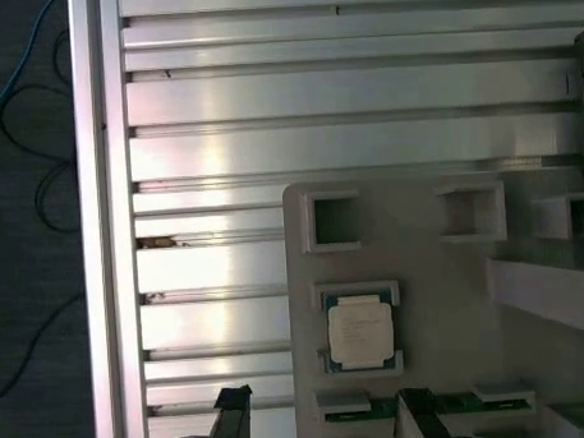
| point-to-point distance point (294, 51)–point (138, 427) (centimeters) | 29 |
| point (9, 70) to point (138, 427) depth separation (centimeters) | 81 |
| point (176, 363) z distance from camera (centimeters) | 36 |
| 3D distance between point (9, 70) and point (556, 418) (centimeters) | 127 |
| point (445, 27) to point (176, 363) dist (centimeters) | 31 |
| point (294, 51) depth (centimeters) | 36 |
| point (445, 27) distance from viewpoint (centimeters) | 36 |
